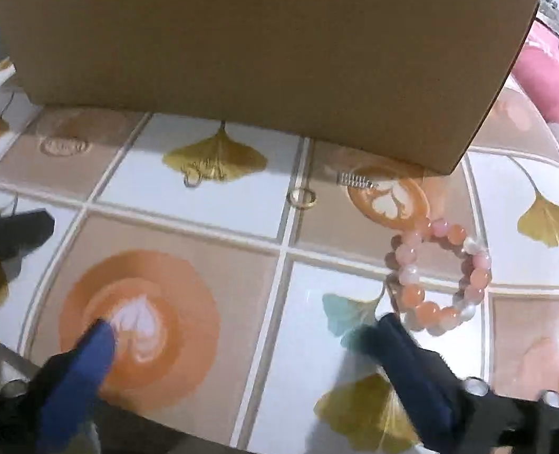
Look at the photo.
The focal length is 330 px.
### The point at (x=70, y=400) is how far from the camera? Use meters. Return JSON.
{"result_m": 0.064}

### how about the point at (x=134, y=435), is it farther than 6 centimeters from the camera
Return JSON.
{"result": true}

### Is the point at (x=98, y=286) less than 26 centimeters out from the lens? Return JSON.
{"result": true}

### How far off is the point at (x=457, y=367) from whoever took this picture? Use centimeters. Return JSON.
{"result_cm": 11.1}

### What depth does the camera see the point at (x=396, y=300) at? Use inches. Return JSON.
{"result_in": 5.0}

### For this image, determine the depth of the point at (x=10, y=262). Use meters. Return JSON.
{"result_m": 0.118}

